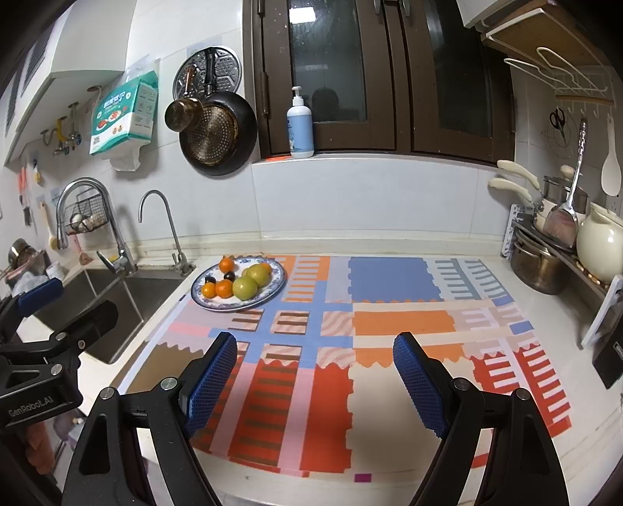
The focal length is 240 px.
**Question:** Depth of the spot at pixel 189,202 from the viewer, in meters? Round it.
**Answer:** 0.61 m

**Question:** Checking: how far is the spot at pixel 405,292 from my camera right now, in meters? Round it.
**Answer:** 0.46 m

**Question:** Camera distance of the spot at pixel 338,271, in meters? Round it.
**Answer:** 0.55 m

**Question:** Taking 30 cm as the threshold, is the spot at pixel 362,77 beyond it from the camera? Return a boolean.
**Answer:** true

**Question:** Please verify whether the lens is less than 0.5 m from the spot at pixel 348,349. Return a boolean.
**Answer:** true

